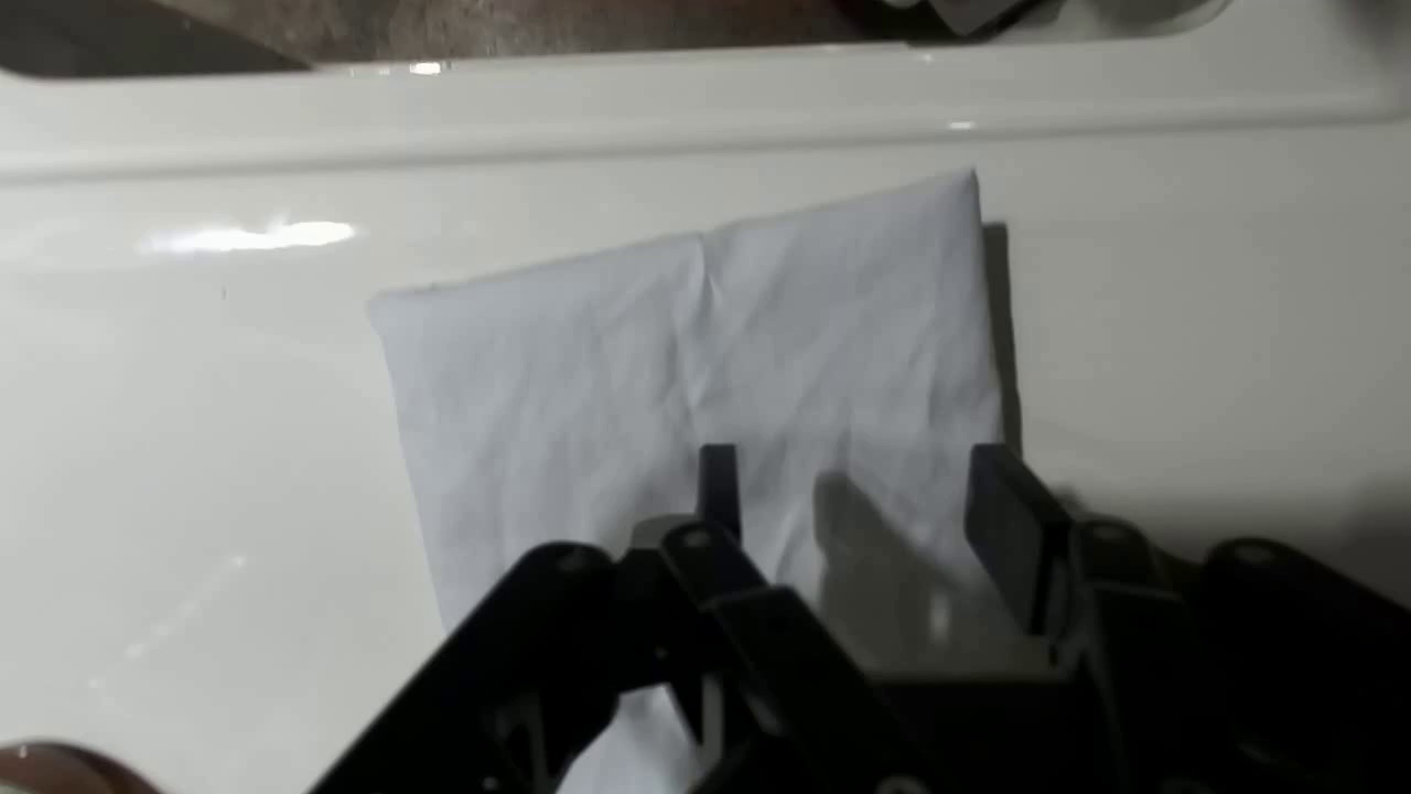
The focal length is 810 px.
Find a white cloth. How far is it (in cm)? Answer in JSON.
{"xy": [772, 334], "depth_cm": 22.0}
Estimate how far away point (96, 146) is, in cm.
23.3
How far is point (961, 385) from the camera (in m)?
0.220
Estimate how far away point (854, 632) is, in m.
0.232
